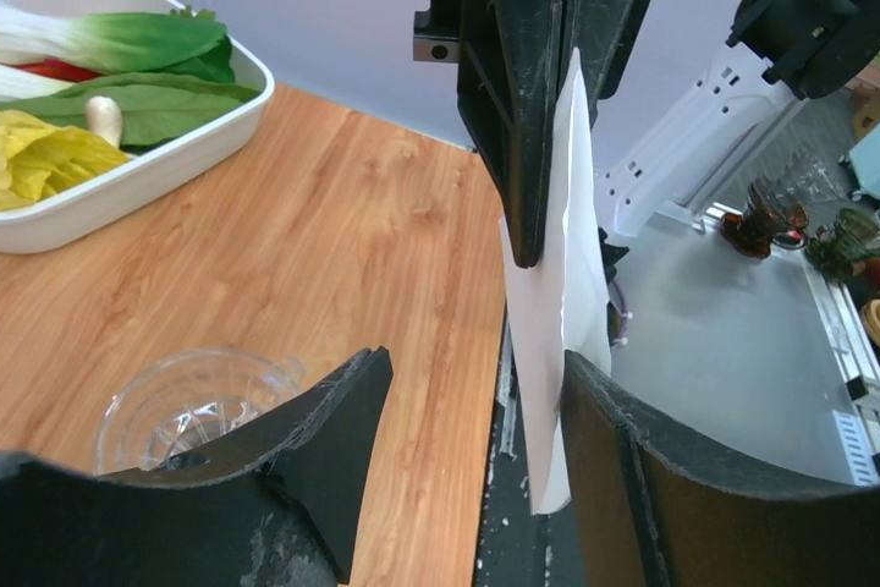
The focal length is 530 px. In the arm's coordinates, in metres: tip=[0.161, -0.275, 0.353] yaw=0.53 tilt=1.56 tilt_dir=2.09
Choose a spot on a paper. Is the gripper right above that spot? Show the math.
Paper: at (555, 290)
Going straight down, the gripper lands at: (347, 582)
Error right in the image ≈ 0.018 m
Error up in the image ≈ 0.011 m
Image right, in the arm's axes = (cos(yaw), sin(yaw)) = (cos(0.53), sin(0.53)) = (0.863, 0.506)
Image up, in the arm's axes = (-sin(yaw), cos(yaw)) = (-0.506, 0.863)
Move = error right × image right + error up × image up = 0.018 × (0.863, 0.506) + 0.011 × (-0.506, 0.863) = (0.010, 0.019) m
Target = tip + move = (0.161, -0.275) + (0.010, 0.019) = (0.171, -0.256) m
Distance to move = √(0.010² + 0.019²) = 0.021 m
Lined up (within 0.02 m)? 0.021 ≥ 0.02, so no
